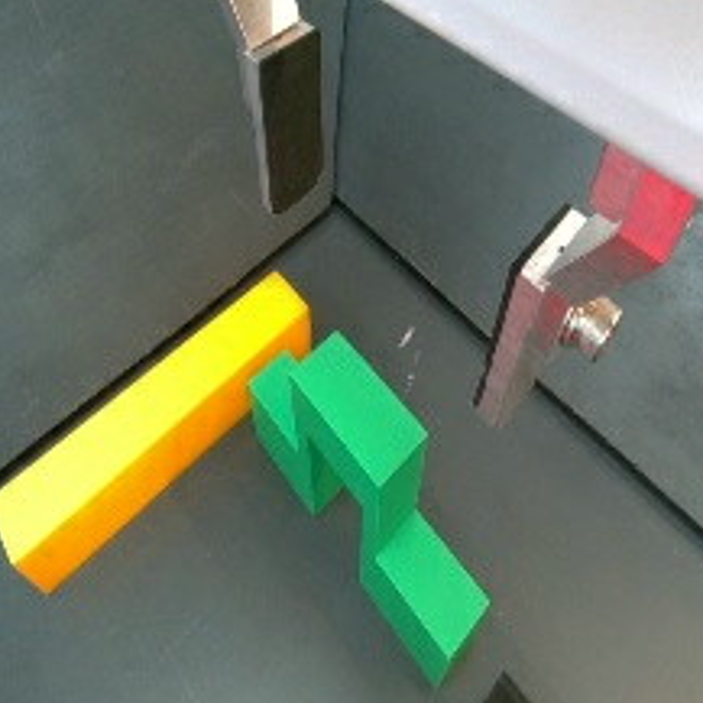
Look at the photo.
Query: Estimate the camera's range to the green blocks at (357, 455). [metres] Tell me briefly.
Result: The green blocks at (357, 455) has a depth from the camera of 0.215 m.
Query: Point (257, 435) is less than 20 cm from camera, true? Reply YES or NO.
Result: NO
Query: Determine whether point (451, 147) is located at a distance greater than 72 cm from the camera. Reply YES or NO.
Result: NO
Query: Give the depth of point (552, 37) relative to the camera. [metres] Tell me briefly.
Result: The distance from the camera to point (552, 37) is 0.064 m.
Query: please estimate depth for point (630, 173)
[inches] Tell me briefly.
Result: In this image, the depth of point (630, 173) is roughly 3.7 in.
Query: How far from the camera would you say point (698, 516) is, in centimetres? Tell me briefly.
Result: The distance from the camera to point (698, 516) is 30.0 cm.
